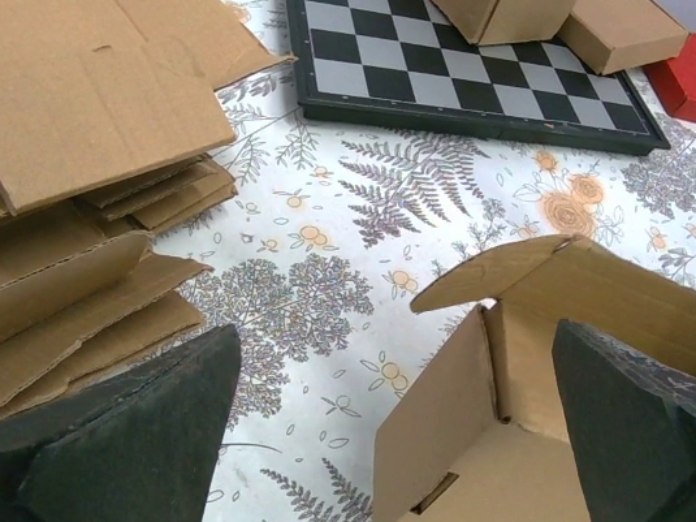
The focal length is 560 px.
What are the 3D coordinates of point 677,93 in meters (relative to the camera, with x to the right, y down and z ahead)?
(0.321, -0.164, 0.514)

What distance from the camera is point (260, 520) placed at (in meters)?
0.241

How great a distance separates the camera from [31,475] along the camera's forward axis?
0.071 meters

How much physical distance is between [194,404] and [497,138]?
36.1cm

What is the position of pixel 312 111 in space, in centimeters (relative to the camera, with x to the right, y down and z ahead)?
(-2.3, -10.1, 38.1)

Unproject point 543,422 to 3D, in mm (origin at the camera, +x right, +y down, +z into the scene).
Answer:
(58, 48, 160)

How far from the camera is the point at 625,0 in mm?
525

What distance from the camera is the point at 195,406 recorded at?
0.122 m

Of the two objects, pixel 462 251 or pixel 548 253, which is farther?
pixel 462 251

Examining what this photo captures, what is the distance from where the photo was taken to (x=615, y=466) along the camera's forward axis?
0.101 m

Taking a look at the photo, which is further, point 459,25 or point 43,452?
point 459,25

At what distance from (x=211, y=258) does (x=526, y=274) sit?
0.192 metres

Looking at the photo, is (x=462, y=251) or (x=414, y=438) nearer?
(x=414, y=438)

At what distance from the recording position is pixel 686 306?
16.4cm

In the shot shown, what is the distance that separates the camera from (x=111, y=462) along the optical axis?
3.49 inches

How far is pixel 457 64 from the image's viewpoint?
17.25 inches

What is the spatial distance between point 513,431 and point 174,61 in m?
0.197

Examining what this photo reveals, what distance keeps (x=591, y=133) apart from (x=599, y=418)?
37.8cm

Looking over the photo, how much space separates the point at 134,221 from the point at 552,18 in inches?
15.09

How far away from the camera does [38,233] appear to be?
265mm

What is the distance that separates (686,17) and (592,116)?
293mm

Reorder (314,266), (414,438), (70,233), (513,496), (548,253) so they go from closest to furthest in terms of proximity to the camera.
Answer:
(548,253) → (513,496) → (414,438) → (70,233) → (314,266)

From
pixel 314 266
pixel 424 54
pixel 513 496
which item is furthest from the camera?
pixel 424 54
